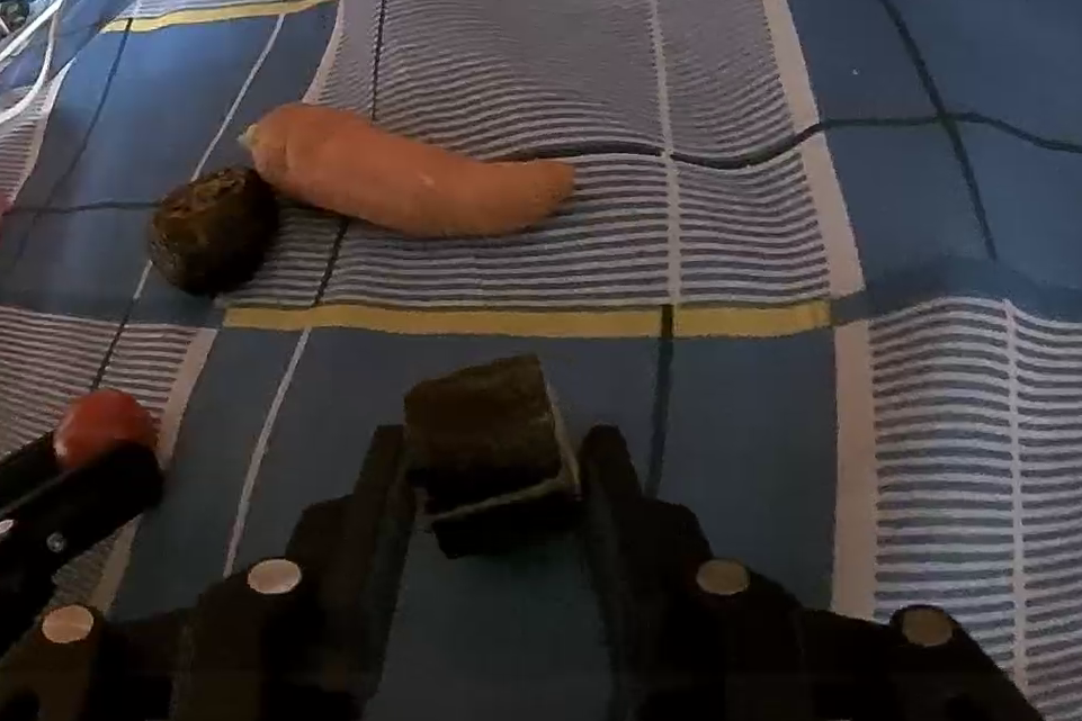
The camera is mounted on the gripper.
Question: Is the carrot skinnier than 1 centimeter?
Answer: no

Question: The camera is staying still. Which way should the carrot move so it's centred from side to side in the photo?
Answer: right

